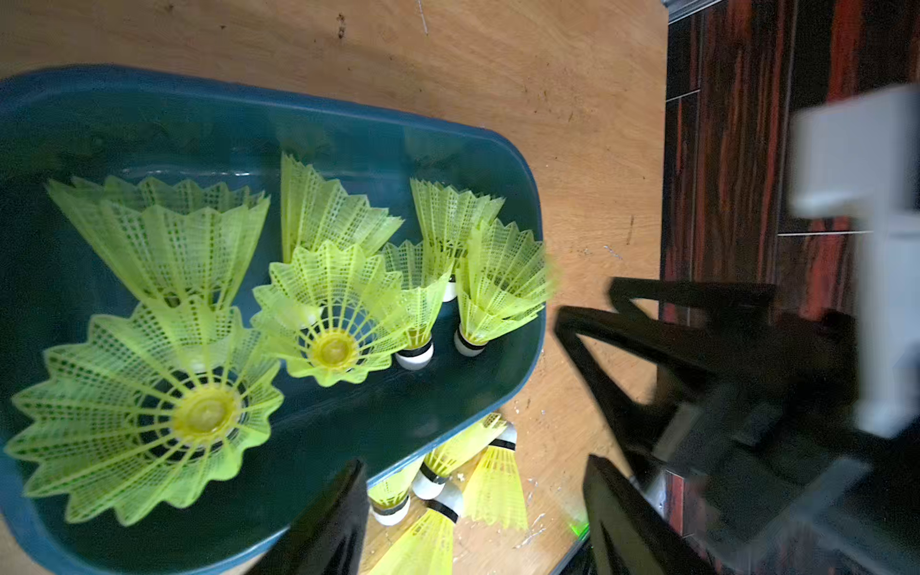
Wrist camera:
fingertip-to-shuttlecock at (145, 454) distance:
117mm.
